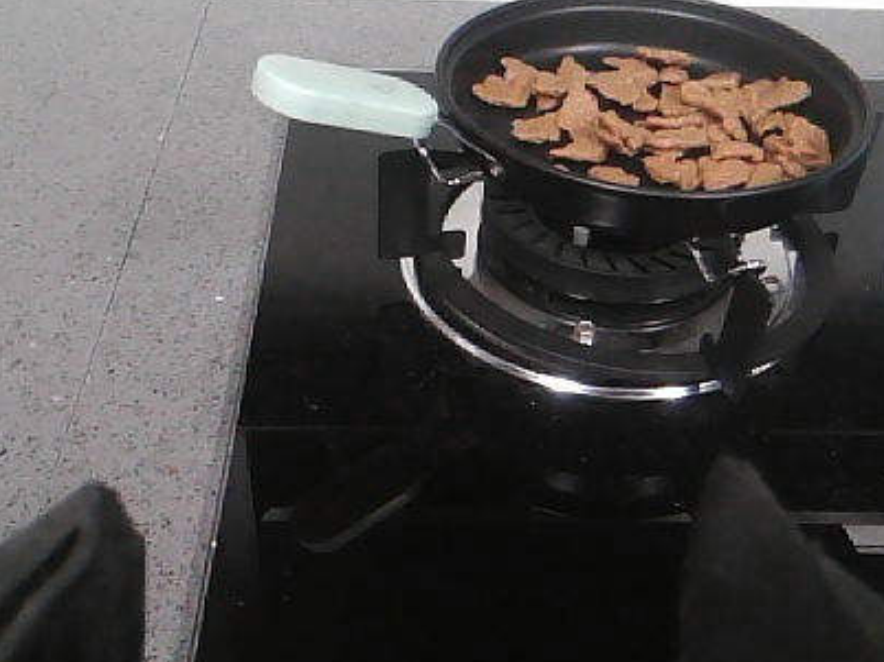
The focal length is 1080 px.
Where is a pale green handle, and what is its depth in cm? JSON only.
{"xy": [308, 91], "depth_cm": 33.5}
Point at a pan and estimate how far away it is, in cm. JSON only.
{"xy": [592, 25], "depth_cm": 47.6}
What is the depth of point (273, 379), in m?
0.410
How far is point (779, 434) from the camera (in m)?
0.396
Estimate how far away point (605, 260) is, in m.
0.414
